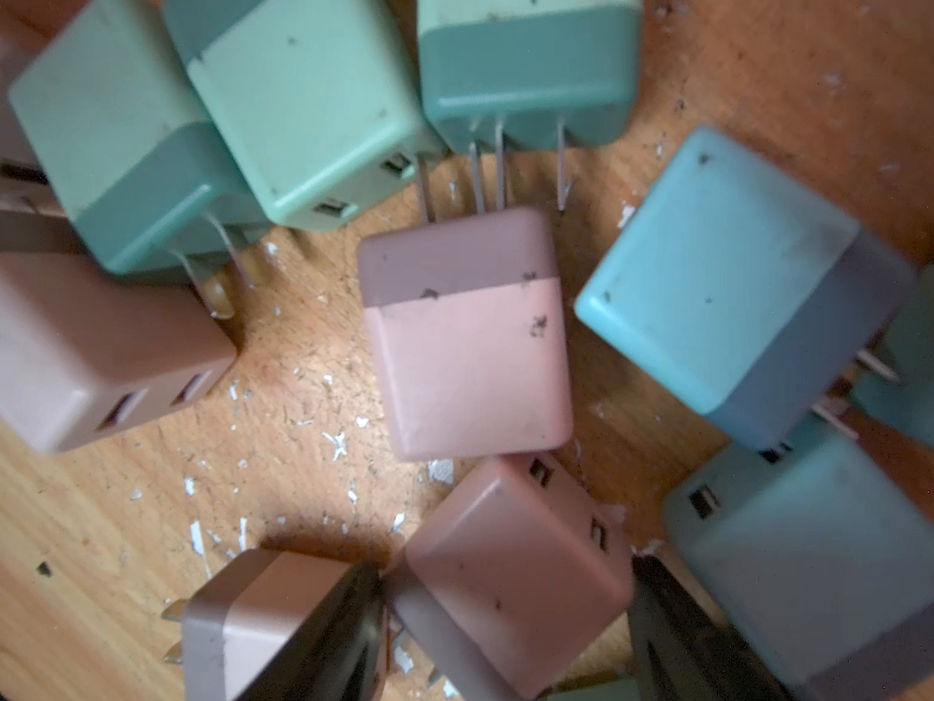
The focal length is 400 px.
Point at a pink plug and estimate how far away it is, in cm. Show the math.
Position in the image: (515, 578)
Opposite edges: (437, 507), (581, 651)
Size in the image = √((581 - 437)² + (651 - 507)²) = 204 px
Actual size ≈ 4.1 cm
Depth = focal length · actual size / size in the image = 400 · 4.1 / 204 = 8.0 cm
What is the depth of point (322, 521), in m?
0.122
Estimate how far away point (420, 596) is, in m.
0.086
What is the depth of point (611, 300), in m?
0.076
